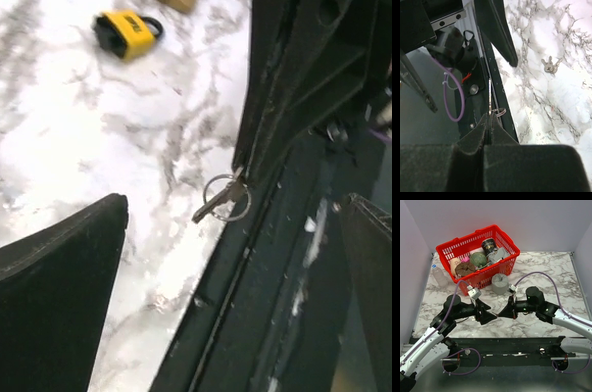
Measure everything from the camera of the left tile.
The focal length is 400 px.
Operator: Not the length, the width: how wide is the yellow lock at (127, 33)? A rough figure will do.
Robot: Width-wise, the yellow lock at (127, 33) comes in at 59 mm.
